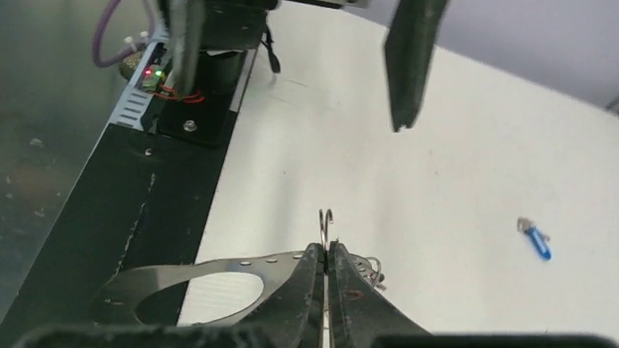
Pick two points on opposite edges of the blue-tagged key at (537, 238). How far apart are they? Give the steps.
Actual span ≈ 6.2 cm
Opposite edges: (520, 217), (551, 255)
Span in the image = √((551 - 520)² + (255 - 217)²) = 49 px
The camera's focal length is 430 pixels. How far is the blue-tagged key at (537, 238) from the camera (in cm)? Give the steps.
Depth = focal length × actual span / span in the image = 430 × 6.2 / 49 = 54.4 cm
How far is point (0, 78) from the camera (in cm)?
44.3
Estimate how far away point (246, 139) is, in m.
0.505
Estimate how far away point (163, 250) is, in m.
0.406
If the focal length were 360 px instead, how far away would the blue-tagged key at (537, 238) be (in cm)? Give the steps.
Depth = focal length × actual span / span in the image = 360 × 6.2 / 49 = 45.6 cm
